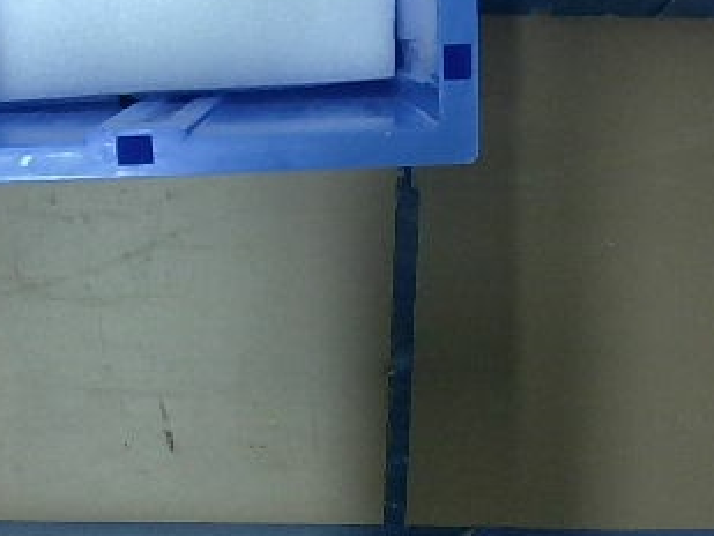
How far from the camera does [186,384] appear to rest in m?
0.473

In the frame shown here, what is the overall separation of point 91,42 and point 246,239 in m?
0.107

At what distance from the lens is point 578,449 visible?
486 millimetres

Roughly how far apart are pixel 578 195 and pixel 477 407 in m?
0.104

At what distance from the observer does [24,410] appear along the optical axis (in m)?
0.473

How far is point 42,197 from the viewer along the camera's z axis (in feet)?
1.486

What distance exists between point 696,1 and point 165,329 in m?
0.263

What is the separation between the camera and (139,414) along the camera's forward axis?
47.5cm

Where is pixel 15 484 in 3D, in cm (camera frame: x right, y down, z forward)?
(-15.5, 9.8, 48.1)

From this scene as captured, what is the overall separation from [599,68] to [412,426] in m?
0.175

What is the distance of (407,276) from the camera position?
46.6cm

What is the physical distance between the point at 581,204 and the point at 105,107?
20.3cm

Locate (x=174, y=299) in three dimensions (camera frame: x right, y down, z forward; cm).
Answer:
(-8.0, 1.4, 46.5)

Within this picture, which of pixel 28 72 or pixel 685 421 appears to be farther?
pixel 685 421

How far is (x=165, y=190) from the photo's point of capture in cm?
45.4

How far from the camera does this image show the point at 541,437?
484mm

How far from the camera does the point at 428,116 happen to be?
1.078 feet

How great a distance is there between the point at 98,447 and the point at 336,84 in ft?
0.647

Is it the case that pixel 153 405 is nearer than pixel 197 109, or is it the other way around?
pixel 197 109

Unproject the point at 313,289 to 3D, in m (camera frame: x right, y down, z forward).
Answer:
(-0.019, 0.010, 0.466)
